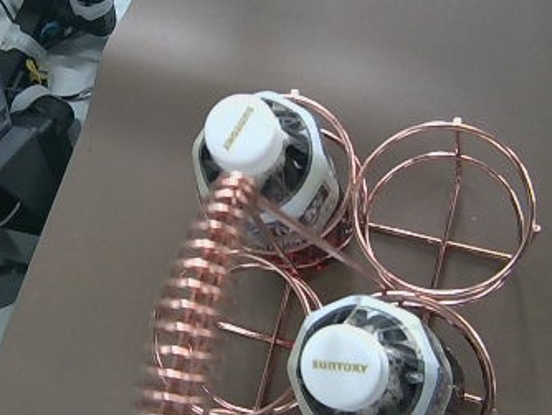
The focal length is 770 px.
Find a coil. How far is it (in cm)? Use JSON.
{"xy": [172, 395], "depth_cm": 28.8}
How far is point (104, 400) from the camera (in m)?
0.519
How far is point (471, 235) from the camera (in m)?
0.477
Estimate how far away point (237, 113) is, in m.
0.317
